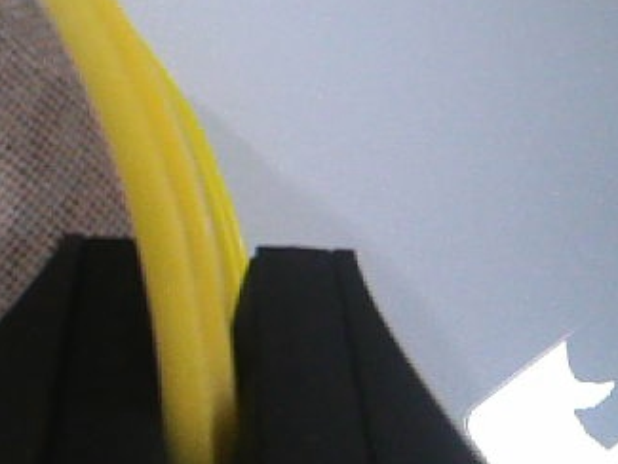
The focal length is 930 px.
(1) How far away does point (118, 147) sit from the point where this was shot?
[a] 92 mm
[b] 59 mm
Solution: [a] 92 mm
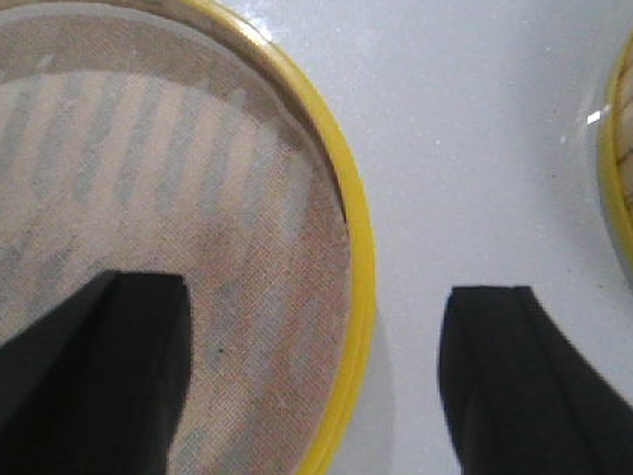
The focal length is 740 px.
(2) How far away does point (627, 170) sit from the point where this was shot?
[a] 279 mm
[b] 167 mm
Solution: [a] 279 mm
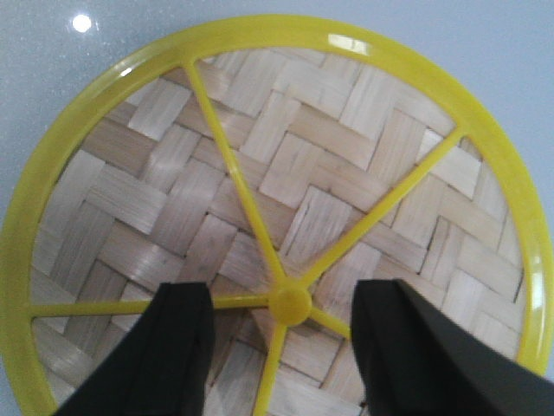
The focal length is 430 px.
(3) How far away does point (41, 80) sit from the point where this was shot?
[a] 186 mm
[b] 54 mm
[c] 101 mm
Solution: [a] 186 mm
